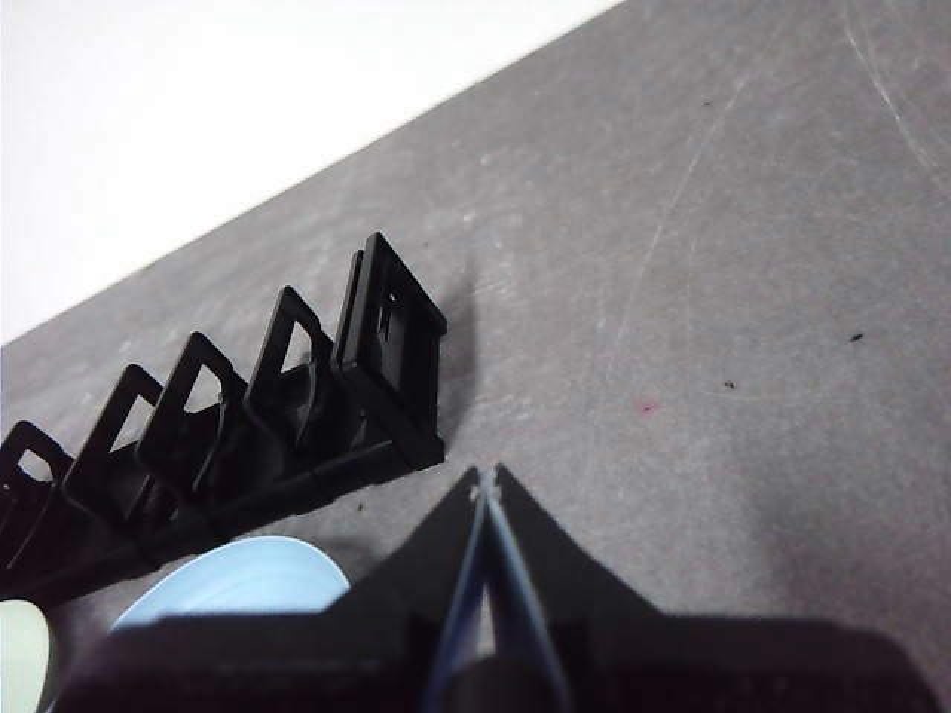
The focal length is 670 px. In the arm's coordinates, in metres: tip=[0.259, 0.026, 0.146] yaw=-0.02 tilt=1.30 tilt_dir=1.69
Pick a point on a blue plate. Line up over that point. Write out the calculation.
Blue plate: at (244, 580)
Where the gripper would land: below the picture
Gap right in the picture ≈ -0.201 m
Gap up in the picture ≈ 0.109 m
Picture right, in the arm's axes = (cos(yaw), sin(yaw)) = (cos(-0.02), sin(-0.02)) = (1.000, -0.020)
Picture up, in the arm's axes = (-sin(yaw), cos(yaw)) = (0.020, 1.000)
Move = gap right × picture right + gap up × picture up = -0.201 × (1.000, -0.020) + 0.109 × (0.020, 1.000) = (-0.199, 0.113) m
Target = tip + move = (0.259, 0.026) + (-0.199, 0.113) = (0.060, 0.139) m
Length of the move = √((-0.199)² + 0.113²) = 0.229 m
Lined up before the move (within 0.02 m)? 0.229 ≥ 0.02, so no
